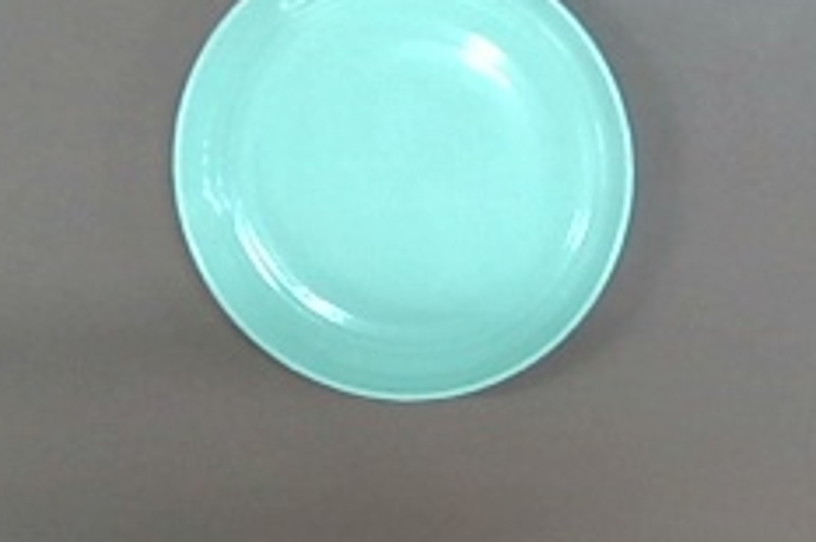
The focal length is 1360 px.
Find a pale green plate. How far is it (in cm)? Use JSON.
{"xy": [408, 169], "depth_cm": 60.1}
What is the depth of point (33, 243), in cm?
61.9
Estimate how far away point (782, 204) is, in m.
0.602
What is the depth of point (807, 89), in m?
0.591
